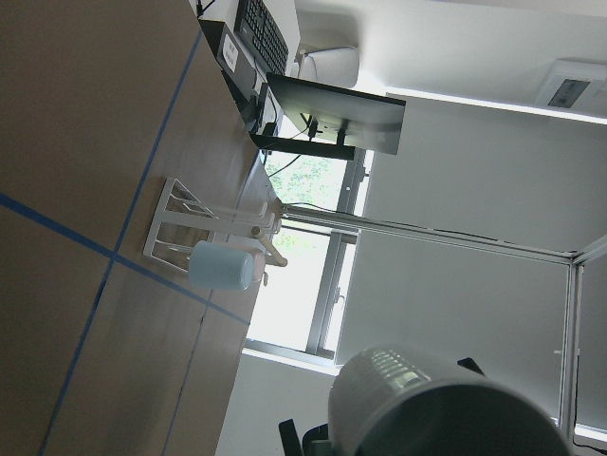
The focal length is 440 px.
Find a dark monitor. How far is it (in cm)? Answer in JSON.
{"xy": [358, 119], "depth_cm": 109.0}
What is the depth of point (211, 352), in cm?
106.2
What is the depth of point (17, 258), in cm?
44.8
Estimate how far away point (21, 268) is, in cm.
45.6
